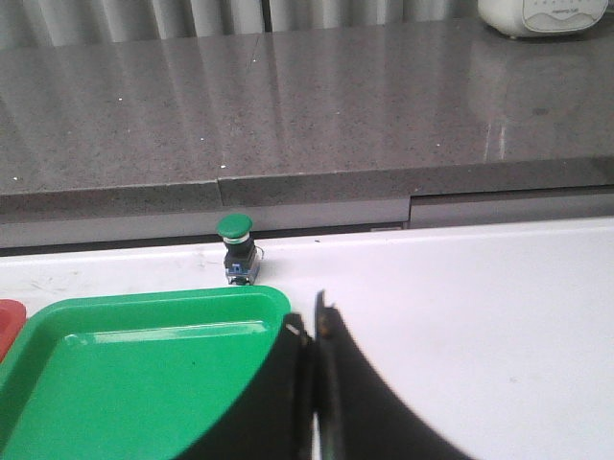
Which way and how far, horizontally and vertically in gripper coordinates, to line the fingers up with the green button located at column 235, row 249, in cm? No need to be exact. Left by 8cm and down by 13cm
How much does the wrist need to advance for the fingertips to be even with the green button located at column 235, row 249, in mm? 358mm
